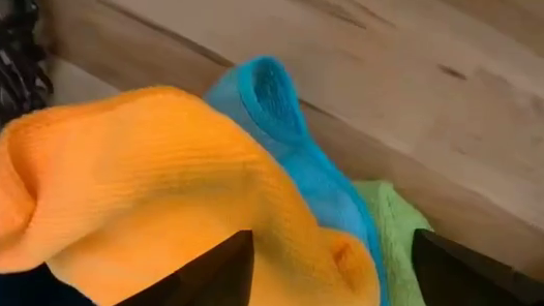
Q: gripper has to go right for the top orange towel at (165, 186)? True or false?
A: False.
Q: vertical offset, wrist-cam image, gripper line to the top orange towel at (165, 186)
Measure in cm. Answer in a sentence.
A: In the gripper frame, the top orange towel at (165, 186)'s up/down displacement from the approach line is 2.2 cm up.
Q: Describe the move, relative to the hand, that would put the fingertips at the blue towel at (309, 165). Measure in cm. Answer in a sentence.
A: Expressed in the hand's own frame, the displacement to the blue towel at (309, 165) is 0.9 cm to the left, 1.7 cm up and 3.2 cm forward.
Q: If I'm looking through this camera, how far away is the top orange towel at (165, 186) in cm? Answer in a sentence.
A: In camera coordinates, the top orange towel at (165, 186) has a depth of 9.5 cm.
